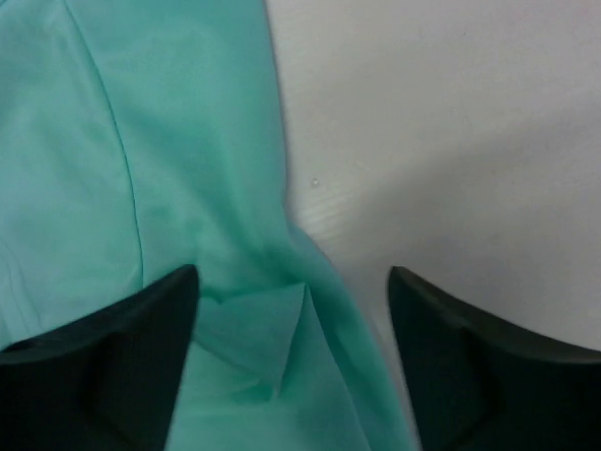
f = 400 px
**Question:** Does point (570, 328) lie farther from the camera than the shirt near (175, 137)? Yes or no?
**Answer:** No

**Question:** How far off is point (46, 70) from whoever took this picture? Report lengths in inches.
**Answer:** Close to 8.3 inches.

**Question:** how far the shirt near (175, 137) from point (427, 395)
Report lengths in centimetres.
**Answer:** I get 15.9 centimetres.

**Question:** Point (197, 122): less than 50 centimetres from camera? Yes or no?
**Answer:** Yes

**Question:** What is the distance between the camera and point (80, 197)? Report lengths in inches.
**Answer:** It's 8.2 inches away.

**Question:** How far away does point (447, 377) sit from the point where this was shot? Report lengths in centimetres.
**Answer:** 9.0 centimetres from the camera.

